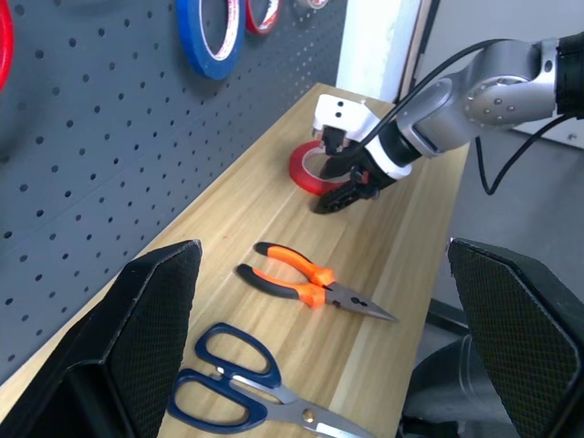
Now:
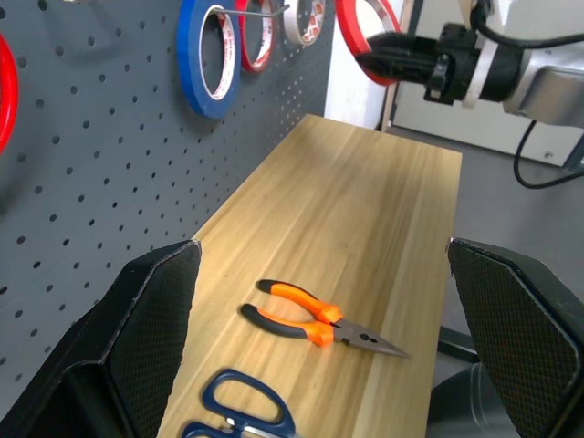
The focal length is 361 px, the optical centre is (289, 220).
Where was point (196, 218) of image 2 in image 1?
[199, 181]
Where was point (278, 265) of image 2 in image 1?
[277, 228]
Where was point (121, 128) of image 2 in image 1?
[122, 84]
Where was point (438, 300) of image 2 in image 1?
[432, 270]
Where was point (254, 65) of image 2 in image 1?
[259, 27]
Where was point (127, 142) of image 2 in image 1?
[127, 99]
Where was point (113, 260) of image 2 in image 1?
[115, 215]
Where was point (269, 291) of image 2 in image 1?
[266, 253]
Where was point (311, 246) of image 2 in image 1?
[311, 213]
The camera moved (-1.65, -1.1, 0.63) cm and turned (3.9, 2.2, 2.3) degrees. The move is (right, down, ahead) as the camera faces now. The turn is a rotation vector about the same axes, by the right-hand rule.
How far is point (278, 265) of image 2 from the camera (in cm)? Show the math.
In image 1: (277, 228)
Lens distortion: small
Without the rotation = (277, 228) rotated by (-3.9, -2.2, -2.3) degrees = (264, 253)
Parallax in x = 264 - 278 = -14 px
Pixels from centre = 264 - 289 = -25 px
Depth = (focal length * move right - pixels from centre * move ahead) / parallax = (361 * (-1.65) - (-25) * 0.63) / (-14) = (-595.65 - (-15.75)) / (-14) = -579.9 / (-14) = 41.4 cm
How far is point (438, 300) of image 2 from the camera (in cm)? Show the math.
In image 1: (432, 270)
Lens distortion: small
Without the rotation = (432, 270) rotated by (-3.9, -2.2, -2.3) degrees = (420, 289)
Parallax in x = 420 - 438 = -18 px
Pixels from centre = 420 - 289 = 131 px
Depth = (focal length * move right - pixels from centre * move ahead) / parallax = (361 * (-1.65) - 131 * 0.63) / (-18) = (-595.65 - 82.53) / (-18) = -678.18 / (-18) = 37.7 cm
